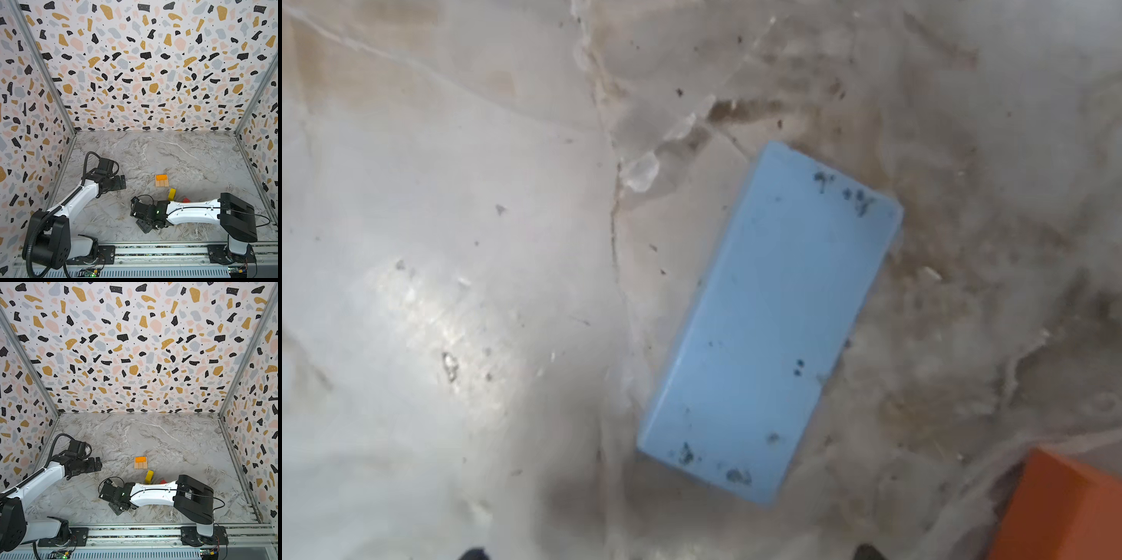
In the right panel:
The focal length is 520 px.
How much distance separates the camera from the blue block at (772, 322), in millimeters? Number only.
98
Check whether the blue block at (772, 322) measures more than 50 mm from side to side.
no
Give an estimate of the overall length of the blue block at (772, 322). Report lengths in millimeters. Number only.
61
